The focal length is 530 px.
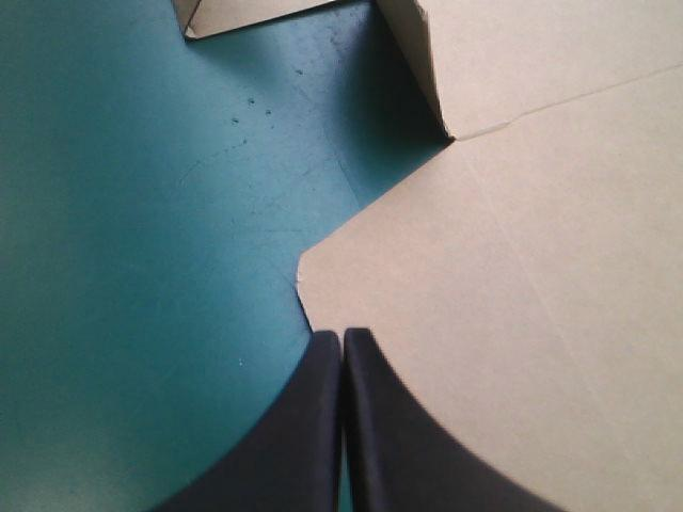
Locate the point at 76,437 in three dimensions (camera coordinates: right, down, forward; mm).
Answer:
(-102, 82, 208)

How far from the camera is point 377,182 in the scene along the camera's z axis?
0.836 ft

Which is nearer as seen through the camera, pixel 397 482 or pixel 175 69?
pixel 397 482

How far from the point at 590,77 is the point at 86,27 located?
10.50 inches

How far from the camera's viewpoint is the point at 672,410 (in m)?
0.23

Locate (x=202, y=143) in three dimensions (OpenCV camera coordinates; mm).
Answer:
(-65, -42, 256)

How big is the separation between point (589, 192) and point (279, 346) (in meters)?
0.17

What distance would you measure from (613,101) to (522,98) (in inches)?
1.93

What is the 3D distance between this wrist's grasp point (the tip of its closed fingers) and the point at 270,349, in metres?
0.11

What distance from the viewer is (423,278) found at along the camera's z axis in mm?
239

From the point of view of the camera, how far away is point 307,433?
0.250 ft

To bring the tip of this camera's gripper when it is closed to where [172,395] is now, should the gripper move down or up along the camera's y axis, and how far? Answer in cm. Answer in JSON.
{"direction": "down", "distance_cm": 3.6}

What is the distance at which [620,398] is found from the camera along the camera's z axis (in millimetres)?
226

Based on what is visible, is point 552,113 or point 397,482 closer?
point 397,482

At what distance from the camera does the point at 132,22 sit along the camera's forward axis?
0.28 m

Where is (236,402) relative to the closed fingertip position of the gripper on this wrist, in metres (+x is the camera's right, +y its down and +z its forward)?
(-0.043, 0.039, 0.097)

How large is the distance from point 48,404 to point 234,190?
116 mm

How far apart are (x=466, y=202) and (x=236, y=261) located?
0.11m

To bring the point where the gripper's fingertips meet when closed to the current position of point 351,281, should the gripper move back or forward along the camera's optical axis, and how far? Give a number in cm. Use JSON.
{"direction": "forward", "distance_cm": 11.7}

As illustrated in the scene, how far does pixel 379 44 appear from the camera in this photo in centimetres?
28.4

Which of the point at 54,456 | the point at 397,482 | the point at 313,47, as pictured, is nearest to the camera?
the point at 397,482

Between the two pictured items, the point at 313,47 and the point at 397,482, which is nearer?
the point at 397,482

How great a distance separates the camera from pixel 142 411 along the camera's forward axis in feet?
0.70

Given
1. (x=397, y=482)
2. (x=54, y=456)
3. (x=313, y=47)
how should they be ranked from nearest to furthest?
(x=397, y=482) → (x=54, y=456) → (x=313, y=47)

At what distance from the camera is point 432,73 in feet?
0.82

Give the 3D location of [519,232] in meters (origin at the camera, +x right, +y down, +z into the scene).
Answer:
(0.086, 0.001, 0.251)

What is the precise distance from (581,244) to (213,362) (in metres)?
0.18
